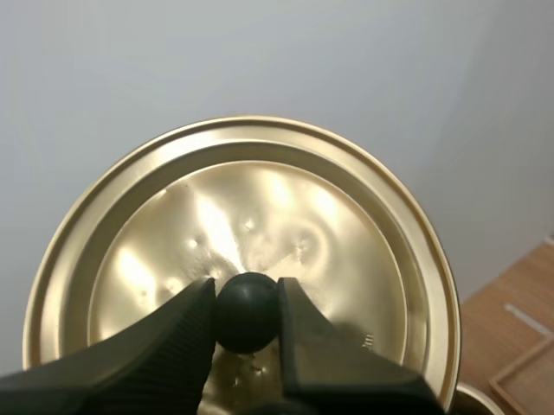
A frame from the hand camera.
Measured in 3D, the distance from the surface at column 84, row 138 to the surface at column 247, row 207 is 306 mm.
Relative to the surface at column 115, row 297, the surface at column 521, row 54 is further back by 352 mm.
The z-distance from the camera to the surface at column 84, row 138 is 369 mm.
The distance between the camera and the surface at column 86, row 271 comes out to 143 mm.
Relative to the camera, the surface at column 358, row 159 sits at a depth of 149 mm.
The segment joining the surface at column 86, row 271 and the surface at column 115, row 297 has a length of 16 mm.
